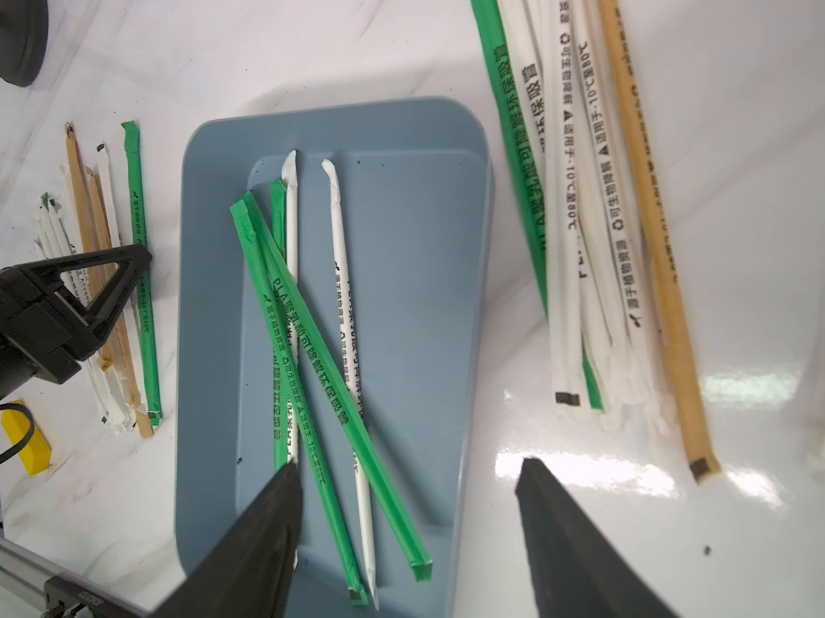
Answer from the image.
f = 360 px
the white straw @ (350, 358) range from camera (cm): 20.5
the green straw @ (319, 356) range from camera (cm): 20.7
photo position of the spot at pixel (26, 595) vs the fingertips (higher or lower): lower
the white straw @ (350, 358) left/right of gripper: left
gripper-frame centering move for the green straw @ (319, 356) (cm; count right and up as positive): (-5.5, -3.5)
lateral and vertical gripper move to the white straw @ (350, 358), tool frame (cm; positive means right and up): (-3.6, -3.5)
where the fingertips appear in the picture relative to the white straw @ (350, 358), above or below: below
